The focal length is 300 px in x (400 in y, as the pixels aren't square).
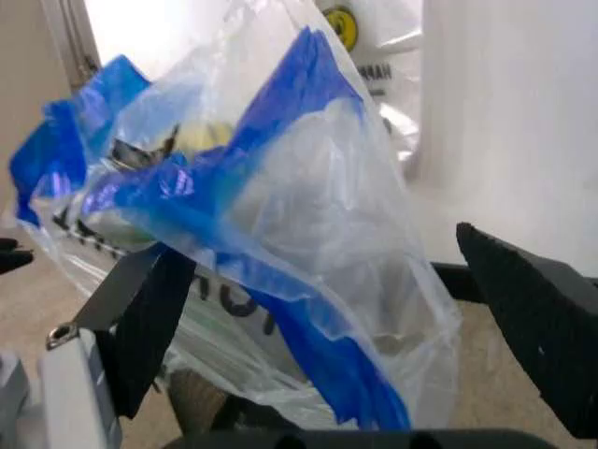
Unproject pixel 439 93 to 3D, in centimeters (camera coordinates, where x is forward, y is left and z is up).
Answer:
(46.2, -22.2, 15.4)

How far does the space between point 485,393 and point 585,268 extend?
0.209m

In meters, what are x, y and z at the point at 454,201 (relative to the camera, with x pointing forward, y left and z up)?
(0.494, -0.261, 0.032)

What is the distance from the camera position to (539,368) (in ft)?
0.278

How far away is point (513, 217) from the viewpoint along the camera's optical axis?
1.494ft

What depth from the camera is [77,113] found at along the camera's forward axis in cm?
21.3

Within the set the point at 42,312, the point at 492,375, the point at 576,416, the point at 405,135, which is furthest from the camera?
the point at 42,312

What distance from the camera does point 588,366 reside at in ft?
0.232

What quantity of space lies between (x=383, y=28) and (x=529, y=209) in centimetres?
29.3

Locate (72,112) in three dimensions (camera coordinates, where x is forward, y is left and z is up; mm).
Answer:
(214, 156, 61)

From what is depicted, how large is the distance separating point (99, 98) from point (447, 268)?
1.720ft

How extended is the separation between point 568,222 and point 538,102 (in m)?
0.134

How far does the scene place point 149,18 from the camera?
74.9 cm

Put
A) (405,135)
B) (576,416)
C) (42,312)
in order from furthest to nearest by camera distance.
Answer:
(42,312)
(405,135)
(576,416)

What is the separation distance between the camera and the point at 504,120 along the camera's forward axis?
16.91 inches

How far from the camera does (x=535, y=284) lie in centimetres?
8.4

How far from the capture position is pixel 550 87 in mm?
394

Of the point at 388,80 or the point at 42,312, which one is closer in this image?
the point at 388,80

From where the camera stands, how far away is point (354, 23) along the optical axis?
0.482m

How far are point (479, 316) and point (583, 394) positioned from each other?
0.480m

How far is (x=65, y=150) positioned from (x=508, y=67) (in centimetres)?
51.1

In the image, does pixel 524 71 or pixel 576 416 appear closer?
pixel 576 416

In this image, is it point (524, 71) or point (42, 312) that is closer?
point (524, 71)
